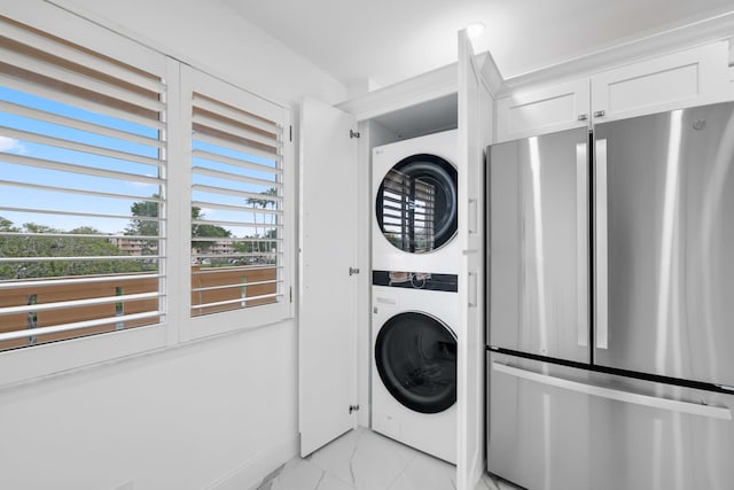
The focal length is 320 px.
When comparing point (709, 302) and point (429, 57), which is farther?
point (429, 57)

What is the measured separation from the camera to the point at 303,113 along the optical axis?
1.94 metres

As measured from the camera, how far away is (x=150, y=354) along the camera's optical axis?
4.48ft

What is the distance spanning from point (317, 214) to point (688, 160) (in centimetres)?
176

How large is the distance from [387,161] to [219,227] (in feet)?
3.73

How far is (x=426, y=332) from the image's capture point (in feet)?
6.61

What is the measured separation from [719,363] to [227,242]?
7.09 feet

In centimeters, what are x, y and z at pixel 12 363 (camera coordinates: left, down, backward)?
(114, 38, -103)

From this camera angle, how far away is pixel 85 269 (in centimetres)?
120

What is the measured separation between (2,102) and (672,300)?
2483mm

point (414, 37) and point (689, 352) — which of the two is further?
point (414, 37)

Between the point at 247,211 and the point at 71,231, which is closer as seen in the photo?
the point at 71,231

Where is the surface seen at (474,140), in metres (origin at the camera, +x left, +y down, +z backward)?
(-0.49, -0.47, -1.45)

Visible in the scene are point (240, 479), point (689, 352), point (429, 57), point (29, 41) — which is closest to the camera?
point (29, 41)

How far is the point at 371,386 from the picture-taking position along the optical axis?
229cm

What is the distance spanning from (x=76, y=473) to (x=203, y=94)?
1622 mm

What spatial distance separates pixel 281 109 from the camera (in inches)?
75.7

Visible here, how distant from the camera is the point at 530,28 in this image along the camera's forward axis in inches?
71.2

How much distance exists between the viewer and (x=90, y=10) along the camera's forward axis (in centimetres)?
118

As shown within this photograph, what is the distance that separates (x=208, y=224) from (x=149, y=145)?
0.41 metres

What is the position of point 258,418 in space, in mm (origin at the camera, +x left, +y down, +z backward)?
(611, 976, -1810)

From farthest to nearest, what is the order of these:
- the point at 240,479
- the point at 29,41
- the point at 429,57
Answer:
the point at 429,57 > the point at 240,479 > the point at 29,41

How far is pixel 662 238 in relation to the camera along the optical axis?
4.31 ft
